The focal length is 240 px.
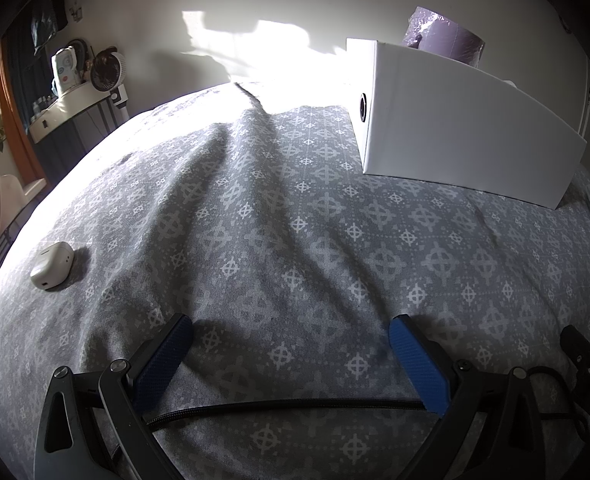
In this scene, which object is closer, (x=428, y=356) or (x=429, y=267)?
(x=428, y=356)

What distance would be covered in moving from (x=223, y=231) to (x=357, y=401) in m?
0.12

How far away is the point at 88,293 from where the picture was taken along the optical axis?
0.11 m

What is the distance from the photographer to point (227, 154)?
7.91 inches

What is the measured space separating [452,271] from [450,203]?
2.52 inches

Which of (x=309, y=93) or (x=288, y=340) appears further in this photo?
(x=309, y=93)

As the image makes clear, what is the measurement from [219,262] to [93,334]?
0.09 metres

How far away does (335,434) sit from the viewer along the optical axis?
0.07 m

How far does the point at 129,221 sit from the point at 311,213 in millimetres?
142

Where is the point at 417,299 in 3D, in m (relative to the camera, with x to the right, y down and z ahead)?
(0.061, 0.029, 0.103)

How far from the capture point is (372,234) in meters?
0.13

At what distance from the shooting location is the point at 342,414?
0.07 metres

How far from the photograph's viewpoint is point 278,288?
0.366 ft

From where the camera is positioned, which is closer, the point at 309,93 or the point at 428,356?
the point at 428,356

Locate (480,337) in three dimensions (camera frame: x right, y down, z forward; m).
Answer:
(0.095, 0.048, 0.083)

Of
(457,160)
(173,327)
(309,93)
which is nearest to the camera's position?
(173,327)

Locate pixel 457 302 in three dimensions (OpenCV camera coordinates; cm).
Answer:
(8.6, 3.1, 9.8)

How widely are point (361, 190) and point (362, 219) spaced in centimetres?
3.0

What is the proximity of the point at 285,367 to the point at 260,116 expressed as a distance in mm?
264

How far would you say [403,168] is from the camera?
0.531 feet

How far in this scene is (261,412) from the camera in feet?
0.25

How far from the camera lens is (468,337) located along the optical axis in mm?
85

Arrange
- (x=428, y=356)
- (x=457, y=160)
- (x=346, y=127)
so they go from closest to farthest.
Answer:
(x=428, y=356)
(x=457, y=160)
(x=346, y=127)
